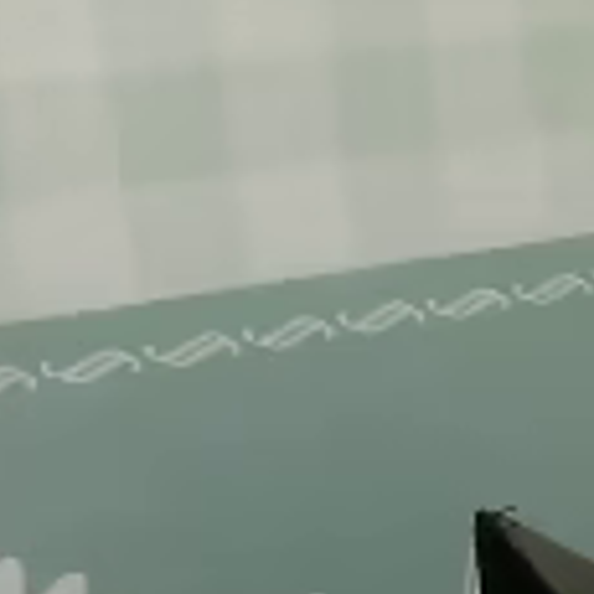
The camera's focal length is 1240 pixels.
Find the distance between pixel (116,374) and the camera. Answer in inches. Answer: 15.9 in
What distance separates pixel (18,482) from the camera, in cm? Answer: 38.8 cm
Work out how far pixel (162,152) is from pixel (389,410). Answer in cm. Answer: 11.9 cm
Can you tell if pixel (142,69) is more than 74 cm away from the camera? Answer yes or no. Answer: no
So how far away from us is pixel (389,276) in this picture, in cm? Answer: 44.1 cm
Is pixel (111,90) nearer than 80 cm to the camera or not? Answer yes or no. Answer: yes
